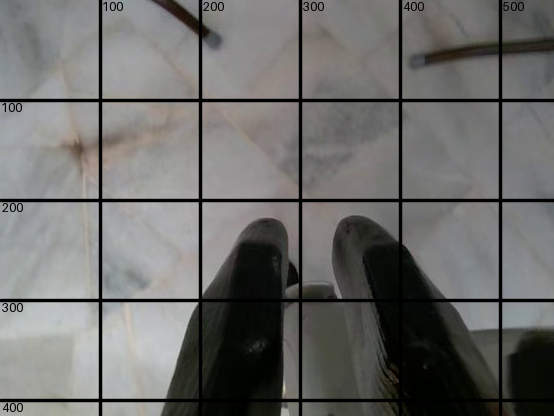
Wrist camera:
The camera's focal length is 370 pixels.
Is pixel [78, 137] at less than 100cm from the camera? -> yes
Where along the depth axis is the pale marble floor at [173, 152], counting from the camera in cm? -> 64.5
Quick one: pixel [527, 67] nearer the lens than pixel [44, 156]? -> no
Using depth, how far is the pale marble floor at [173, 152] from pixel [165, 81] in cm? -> 12.9
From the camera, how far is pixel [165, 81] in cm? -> 65.1
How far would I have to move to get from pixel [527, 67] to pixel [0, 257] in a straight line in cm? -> 110.9
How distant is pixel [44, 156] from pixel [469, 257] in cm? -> 78.4
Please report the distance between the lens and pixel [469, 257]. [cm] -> 67.3
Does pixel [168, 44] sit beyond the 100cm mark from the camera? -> no
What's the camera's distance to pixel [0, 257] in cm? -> 61.7
